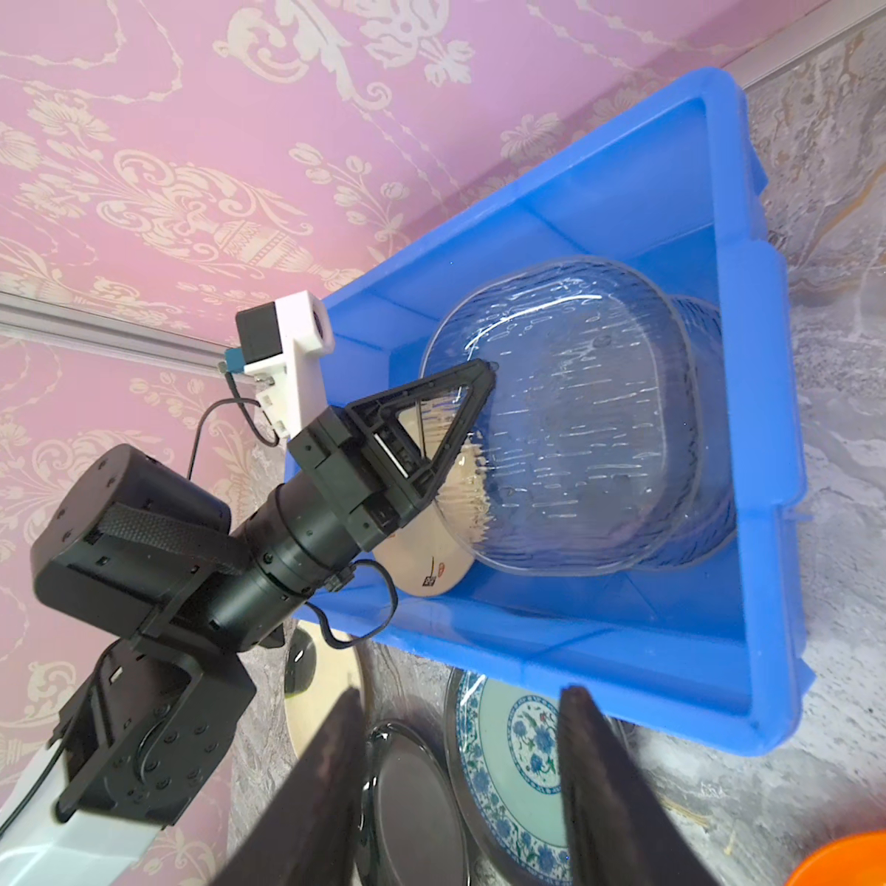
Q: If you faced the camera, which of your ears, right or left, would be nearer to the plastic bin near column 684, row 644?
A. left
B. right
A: A.
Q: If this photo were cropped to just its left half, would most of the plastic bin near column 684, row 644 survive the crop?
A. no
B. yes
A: A.
